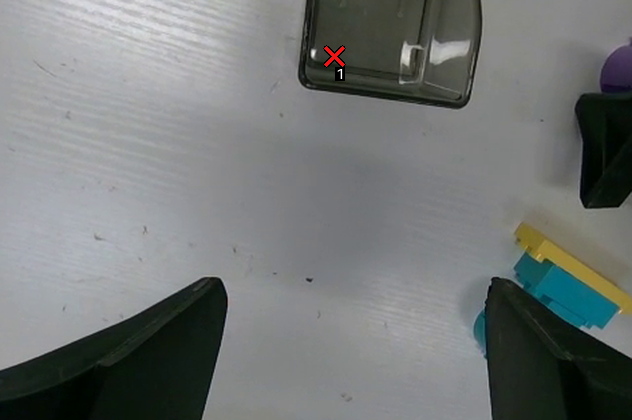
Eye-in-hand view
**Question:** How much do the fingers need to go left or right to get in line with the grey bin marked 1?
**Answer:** Left: 10 mm.

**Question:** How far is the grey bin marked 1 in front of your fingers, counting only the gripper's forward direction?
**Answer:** 176 mm.

